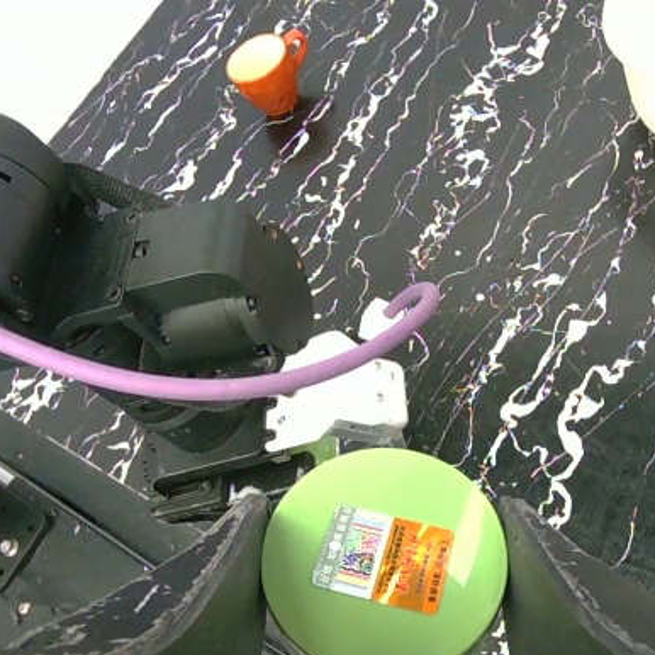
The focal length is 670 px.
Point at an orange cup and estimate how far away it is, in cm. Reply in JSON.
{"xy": [262, 67], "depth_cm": 62.6}
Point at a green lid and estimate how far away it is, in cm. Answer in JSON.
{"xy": [382, 623], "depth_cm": 12.1}
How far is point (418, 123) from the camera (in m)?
0.610
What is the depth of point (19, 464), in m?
0.587
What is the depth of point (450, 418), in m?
0.478
